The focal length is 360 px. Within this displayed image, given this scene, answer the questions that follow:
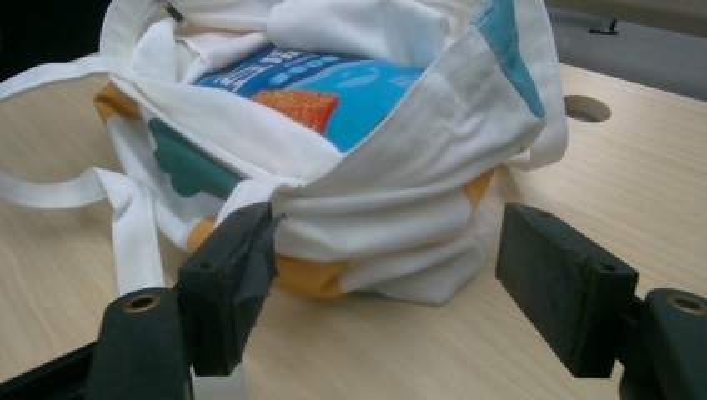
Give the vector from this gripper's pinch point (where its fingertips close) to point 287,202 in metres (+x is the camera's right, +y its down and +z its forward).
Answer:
(-0.038, -0.008, 0.048)

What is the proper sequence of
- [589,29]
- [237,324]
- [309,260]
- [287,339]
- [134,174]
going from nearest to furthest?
1. [237,324]
2. [309,260]
3. [287,339]
4. [134,174]
5. [589,29]

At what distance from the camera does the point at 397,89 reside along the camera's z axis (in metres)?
0.21

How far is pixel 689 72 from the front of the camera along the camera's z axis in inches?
70.42

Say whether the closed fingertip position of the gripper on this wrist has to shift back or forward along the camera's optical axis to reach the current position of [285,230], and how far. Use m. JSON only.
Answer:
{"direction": "forward", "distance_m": 0.052}

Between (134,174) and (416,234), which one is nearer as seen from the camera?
(416,234)

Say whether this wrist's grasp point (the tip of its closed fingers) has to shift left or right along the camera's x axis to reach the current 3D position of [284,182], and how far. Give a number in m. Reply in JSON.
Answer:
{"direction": "left", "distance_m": 0.038}

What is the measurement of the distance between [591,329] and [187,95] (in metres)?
0.23

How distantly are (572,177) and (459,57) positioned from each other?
19.9cm

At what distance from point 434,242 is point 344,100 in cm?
9.4

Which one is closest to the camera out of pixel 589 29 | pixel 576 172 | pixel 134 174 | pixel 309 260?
pixel 309 260

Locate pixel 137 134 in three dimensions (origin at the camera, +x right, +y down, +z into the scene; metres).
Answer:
(-0.157, -0.049, 0.263)

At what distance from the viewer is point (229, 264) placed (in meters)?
0.07

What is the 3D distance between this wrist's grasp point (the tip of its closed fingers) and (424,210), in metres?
0.08

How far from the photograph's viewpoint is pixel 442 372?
0.19 metres

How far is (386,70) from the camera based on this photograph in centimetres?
24.2

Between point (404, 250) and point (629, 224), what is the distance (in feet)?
0.63

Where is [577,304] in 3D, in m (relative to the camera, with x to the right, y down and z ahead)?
(0.045, 0.021, 0.072)

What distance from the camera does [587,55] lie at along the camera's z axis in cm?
195.6

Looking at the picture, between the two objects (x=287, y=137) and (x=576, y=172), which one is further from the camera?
(x=576, y=172)

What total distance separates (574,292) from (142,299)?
3.29 inches

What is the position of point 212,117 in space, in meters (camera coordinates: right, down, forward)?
(-0.081, -0.049, 0.209)

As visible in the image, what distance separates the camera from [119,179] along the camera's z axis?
23.3 cm

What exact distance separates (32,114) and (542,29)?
495 mm

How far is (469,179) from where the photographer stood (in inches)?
7.11

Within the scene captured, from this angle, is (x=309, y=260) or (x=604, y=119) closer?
(x=309, y=260)

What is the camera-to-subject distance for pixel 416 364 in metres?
0.20
